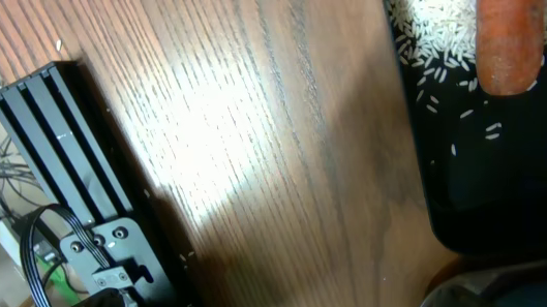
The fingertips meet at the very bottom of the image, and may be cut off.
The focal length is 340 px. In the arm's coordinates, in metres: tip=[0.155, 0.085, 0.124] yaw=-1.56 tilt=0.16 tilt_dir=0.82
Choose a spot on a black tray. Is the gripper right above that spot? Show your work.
Black tray: at (516, 192)
Going straight down, the gripper lands at: (300, 167)
Error right in the picture ≈ 0.135 m
Error up in the picture ≈ -0.008 m
Picture right, in the arm's axes = (cos(yaw), sin(yaw)) = (cos(-1.56), sin(-1.56)) = (0.011, -1.000)
Picture up, in the arm's axes = (-sin(yaw), cos(yaw)) = (1.000, 0.011)
Move = error right * picture right + error up * picture up = 0.135 * (0.011, -1.000) + (-0.008) * (1.000, 0.011) = (-0.007, -0.135) m
Target = tip + move = (0.155, 0.085) + (-0.007, -0.135) = (0.148, -0.050) m
Distance to move = sqrt((-0.007)^2 + (-0.135)^2) = 0.135 m
Lined up (within 0.02 m)? 0.135 >= 0.02, so no
